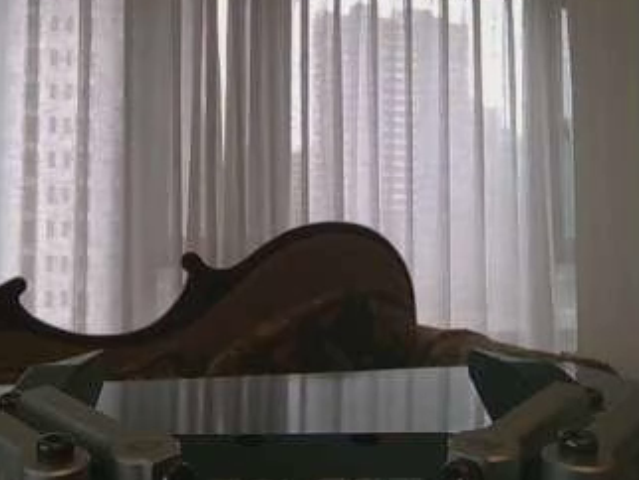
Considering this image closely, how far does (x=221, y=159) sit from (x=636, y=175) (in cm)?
155.6

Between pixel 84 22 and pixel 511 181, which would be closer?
pixel 84 22

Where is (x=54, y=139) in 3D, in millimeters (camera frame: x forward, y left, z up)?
(2922, 1017, 386)

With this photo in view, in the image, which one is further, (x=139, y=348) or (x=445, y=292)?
(x=445, y=292)

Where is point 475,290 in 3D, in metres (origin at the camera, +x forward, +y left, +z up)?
(3.620, -0.696, -0.221)

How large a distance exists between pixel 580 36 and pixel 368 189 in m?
1.043

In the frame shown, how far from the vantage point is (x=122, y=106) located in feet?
9.885

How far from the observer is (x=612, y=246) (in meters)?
3.019

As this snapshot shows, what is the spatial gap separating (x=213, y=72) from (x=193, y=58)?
98 mm

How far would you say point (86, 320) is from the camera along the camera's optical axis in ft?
9.707

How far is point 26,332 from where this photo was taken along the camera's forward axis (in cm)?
234.4

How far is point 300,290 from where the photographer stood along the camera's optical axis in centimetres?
259.8

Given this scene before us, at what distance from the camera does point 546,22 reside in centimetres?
375.0

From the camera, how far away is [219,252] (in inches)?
124.61

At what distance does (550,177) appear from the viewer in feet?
12.348

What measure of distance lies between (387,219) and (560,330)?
103.6 centimetres

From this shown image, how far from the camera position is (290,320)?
2.419 m

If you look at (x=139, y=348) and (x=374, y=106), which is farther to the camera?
(x=374, y=106)

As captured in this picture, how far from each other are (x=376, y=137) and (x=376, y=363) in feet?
4.254

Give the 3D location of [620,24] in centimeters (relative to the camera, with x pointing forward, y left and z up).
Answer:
(292.8, -110.3, 79.6)

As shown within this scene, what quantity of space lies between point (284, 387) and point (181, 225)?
6.294ft
